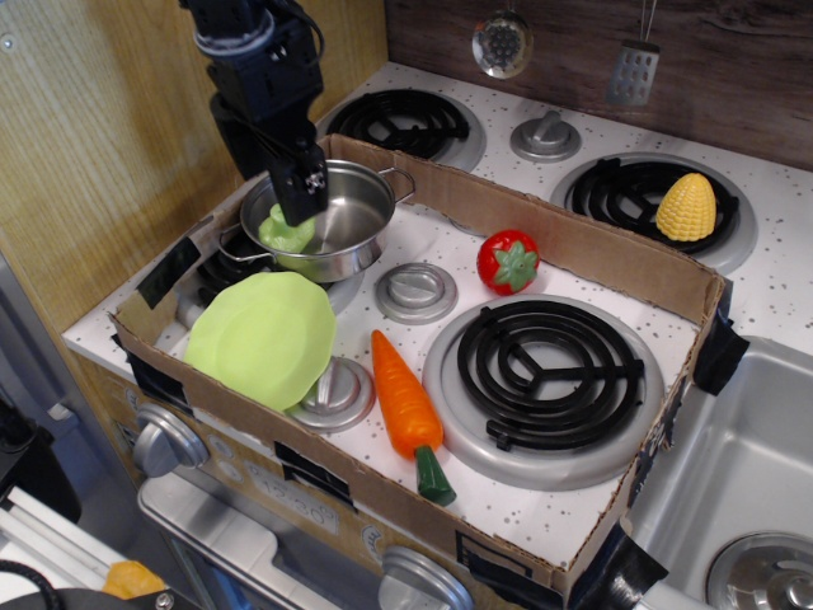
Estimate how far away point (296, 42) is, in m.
0.392
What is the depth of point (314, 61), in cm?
40.6
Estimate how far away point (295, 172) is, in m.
0.408
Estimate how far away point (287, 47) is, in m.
0.391
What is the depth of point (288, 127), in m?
0.400
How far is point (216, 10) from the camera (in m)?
0.362
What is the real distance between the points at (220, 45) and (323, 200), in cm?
10.6
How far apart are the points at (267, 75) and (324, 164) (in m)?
0.055
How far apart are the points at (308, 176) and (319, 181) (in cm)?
0.9
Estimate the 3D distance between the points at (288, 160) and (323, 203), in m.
0.047
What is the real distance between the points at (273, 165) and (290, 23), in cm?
7.2
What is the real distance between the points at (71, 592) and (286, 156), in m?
0.233
